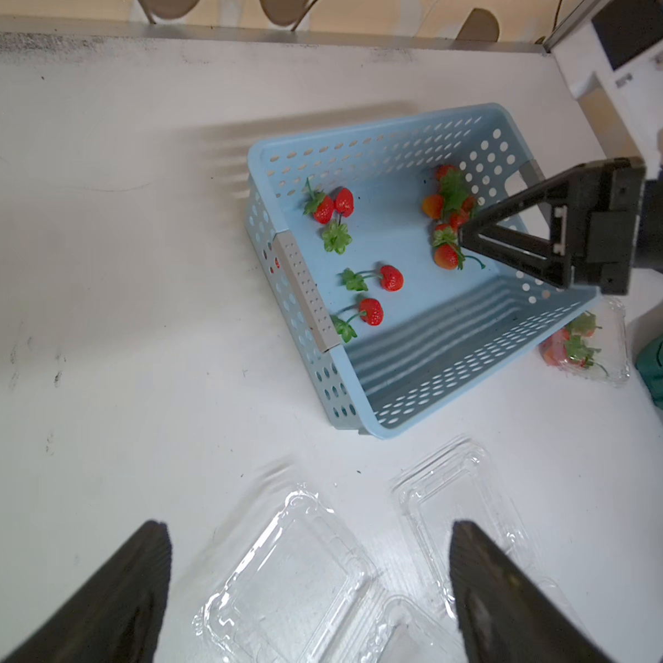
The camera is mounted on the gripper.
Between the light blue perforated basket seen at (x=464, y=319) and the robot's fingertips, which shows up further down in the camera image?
The robot's fingertips.
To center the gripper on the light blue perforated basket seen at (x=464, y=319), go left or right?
Right.
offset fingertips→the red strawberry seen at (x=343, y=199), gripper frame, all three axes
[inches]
Right 1.2 inches, up 1.3 inches, forward 12.0 inches.
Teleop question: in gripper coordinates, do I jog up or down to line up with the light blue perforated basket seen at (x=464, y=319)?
Down.
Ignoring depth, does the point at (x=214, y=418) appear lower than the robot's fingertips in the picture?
No.
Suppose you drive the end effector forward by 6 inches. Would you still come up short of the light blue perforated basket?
Yes.
